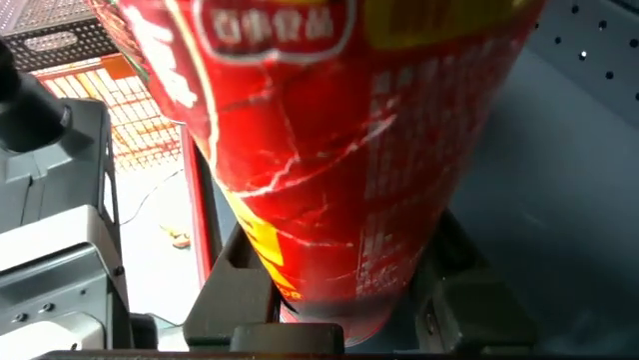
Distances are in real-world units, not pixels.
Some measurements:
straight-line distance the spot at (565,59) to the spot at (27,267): 51.9cm.
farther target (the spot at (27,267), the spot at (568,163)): The spot at (27,267).
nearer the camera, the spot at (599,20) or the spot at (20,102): The spot at (599,20).
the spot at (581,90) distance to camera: 25.1cm.
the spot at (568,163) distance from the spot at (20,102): 52.4cm.
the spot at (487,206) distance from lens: 21.1cm.
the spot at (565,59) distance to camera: 25.6cm.
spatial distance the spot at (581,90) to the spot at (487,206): 13.3cm.
